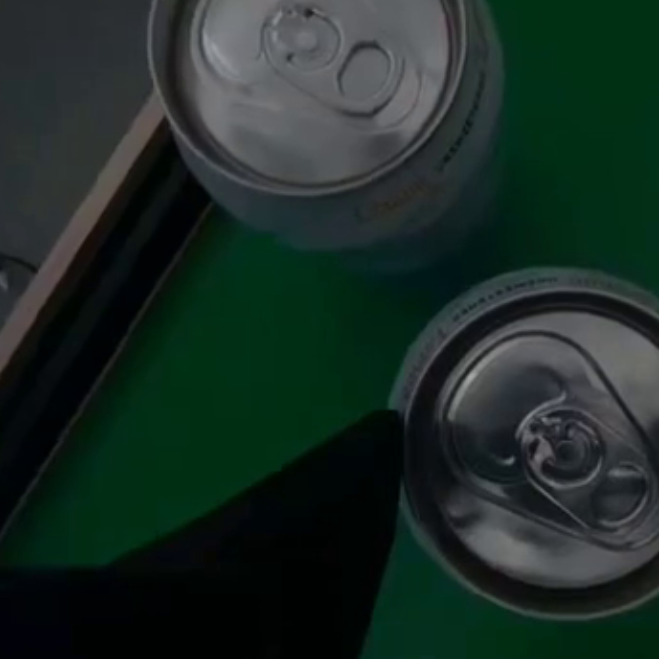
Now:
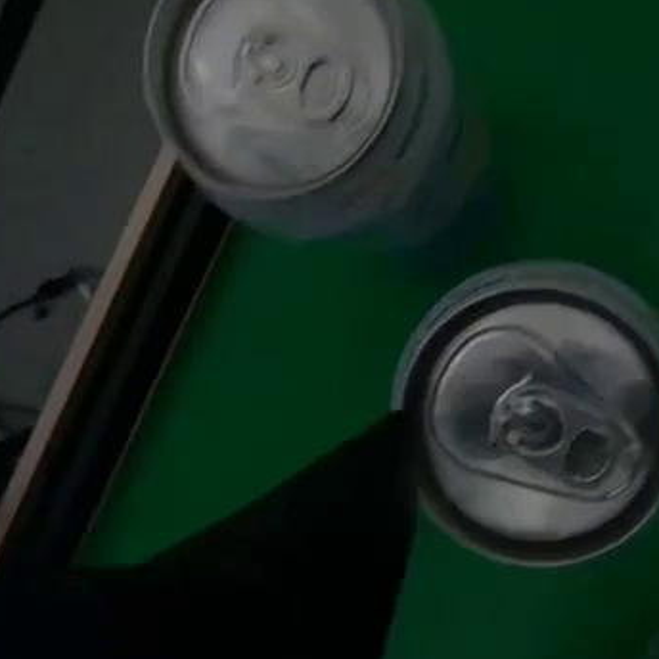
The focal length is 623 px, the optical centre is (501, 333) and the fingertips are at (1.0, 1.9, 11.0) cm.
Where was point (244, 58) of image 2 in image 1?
[274, 28]
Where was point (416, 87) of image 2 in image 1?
[473, 87]
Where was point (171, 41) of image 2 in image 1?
out of view
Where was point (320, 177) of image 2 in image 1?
[349, 178]
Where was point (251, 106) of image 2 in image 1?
[275, 86]
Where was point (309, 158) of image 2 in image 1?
[337, 155]
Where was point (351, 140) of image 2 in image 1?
[393, 140]
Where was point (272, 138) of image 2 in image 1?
[295, 127]
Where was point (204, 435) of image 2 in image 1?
[144, 454]
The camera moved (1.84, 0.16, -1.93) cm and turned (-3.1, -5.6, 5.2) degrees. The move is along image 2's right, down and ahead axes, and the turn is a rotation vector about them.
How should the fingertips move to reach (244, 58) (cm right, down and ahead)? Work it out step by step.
Match in image 1: (274, 28)
Lens distortion: small
Without the rotation = (274, 28) rotated by (3.1, 5.6, -5.2) degrees = (308, 15)
Shift in x = 308 − 244 = 64 px
Pixels from centre = 308 − 501 = -193 px
Depth = (focal length × move right − pixels from centre × move ahead) ÷ shift = (623 × 1.84 − (-193) × (-1.93)) ÷ 64 = (1146.32 − 372.49) ÷ 64 = 773.83 ÷ 64 = 12.1 cm
Right of the camera = (x − centre x) × depth ÷ focal length = (244 − 501) × 12.1 ÷ 623 = -5.0 cm
Down from the camera = (y − centre y) × depth ÷ focal length = (58 − 333) × 12.1 ÷ 623 = -5.3 cm
From the fingertips = (right, down, depth) − fingertips = (-5.0, -5.3, 12.1) − (1.0, 1.9, 11.0) = (-6.0, -7.2, 1.1) cm
Is that point where the fingertips would close? no
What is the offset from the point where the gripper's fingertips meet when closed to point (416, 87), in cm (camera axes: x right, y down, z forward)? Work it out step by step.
Match in image 1: (473, 87)
Lens distortion: small
Without the rotation = (473, 87) rotated by (3.1, 5.6, -5.2) degrees = (510, 48)
Shift in x = 510 − 416 = 94 px
Pixels from centre = 510 − 501 = 9 px
Depth = (focal length × move right − pixels from centre × move ahead) ÷ shift = (623 × 1.84 − 9 × (-1.93)) ÷ 94 = (1146.32 − (-17.37)) ÷ 94 = 1163.69 ÷ 94 = 12.4 cm
Right of the camera = (x − centre x) × depth ÷ focal length = (416 − 501) × 12.4 ÷ 623 = -1.7 cm
Down from the camera = (y − centre y) × depth ÷ focal length = (87 − 333) × 12.4 ÷ 623 = -4.9 cm
From the fingertips = (right, down, depth) − fingertips = (-1.7, -4.9, 12.4) − (1.0, 1.9, 11.0) = (-2.7, -6.8, 1.4) cm
Is that point where the fingertips would close? no
